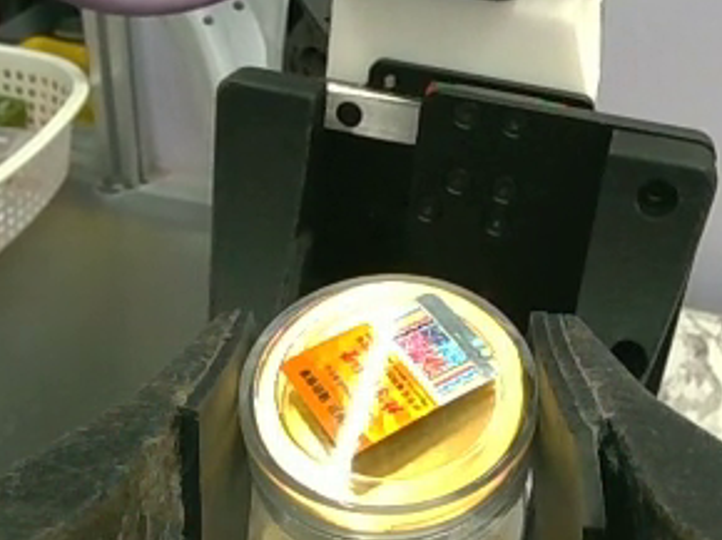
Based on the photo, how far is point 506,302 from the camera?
215 millimetres

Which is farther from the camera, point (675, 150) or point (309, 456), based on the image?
point (675, 150)

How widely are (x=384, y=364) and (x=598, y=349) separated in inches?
1.12

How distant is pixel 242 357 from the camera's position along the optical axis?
0.13 m

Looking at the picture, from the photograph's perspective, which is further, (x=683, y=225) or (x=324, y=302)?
(x=683, y=225)

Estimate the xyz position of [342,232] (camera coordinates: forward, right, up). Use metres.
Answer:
(0.225, -0.004, 0.009)

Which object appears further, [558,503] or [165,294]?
[165,294]

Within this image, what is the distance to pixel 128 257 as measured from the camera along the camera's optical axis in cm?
75.0

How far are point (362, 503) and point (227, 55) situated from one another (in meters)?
0.43

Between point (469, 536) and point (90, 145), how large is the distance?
29.76 inches

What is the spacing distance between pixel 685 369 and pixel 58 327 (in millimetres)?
433

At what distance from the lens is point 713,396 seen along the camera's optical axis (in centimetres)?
65.6

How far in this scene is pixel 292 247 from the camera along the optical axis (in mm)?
202

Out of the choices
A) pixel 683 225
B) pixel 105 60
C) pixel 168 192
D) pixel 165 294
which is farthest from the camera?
pixel 168 192

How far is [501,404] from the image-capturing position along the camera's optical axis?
0.421 feet

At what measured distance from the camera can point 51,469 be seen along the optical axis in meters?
0.09

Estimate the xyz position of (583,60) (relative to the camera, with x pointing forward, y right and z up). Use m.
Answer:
(0.204, 0.048, 0.045)

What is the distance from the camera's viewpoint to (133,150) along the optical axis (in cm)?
81.5

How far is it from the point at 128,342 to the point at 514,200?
510mm

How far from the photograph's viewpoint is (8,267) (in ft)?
2.41

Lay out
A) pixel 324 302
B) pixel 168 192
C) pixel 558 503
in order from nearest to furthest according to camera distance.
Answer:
pixel 558 503, pixel 324 302, pixel 168 192

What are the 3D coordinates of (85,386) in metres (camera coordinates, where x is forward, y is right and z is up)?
(0.641, -0.173, -0.073)
